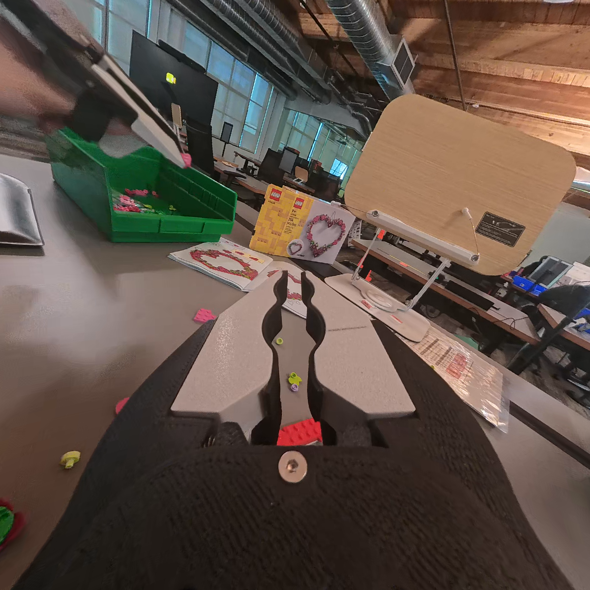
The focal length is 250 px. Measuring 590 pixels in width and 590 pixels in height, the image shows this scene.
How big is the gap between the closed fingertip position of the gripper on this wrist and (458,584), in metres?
0.132

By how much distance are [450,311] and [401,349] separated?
1756mm

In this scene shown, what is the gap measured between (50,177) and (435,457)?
2.277 ft

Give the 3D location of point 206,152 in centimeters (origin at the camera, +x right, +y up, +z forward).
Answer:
(-79.9, 128.6, 223.1)

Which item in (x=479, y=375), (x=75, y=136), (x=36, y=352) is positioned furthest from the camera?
(x=75, y=136)

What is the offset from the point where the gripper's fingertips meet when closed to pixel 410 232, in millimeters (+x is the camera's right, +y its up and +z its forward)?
(211, 100, 296)

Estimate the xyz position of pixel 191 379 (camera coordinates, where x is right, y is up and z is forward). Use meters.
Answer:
(-0.031, -0.025, 0.073)

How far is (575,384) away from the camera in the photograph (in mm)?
2928

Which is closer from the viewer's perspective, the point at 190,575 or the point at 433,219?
the point at 190,575

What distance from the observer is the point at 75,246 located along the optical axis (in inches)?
12.44

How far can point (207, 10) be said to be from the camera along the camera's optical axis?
16.115 feet

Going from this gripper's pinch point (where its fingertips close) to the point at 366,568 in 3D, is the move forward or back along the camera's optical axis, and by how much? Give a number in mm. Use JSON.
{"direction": "back", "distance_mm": 115}

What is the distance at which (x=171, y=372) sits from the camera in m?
0.075

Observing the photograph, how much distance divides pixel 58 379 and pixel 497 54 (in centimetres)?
527.1

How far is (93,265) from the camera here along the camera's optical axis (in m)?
0.298

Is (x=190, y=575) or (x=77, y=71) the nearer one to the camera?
(x=190, y=575)

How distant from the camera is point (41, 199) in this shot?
1.268ft

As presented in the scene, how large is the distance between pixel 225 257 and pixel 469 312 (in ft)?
5.109

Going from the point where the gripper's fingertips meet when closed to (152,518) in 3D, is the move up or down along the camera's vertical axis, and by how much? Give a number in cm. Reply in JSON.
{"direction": "down", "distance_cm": 5.3}

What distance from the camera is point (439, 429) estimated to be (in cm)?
6.0

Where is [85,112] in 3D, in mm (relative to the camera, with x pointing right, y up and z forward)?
(-183, 159, 216)

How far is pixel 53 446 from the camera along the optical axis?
146mm

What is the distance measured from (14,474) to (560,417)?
66.4 cm

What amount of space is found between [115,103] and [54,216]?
24.9 cm

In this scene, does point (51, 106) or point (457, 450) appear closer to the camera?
point (457, 450)

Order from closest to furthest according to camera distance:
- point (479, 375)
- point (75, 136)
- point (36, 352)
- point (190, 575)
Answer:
point (190, 575), point (36, 352), point (479, 375), point (75, 136)

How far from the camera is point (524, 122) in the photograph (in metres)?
4.835
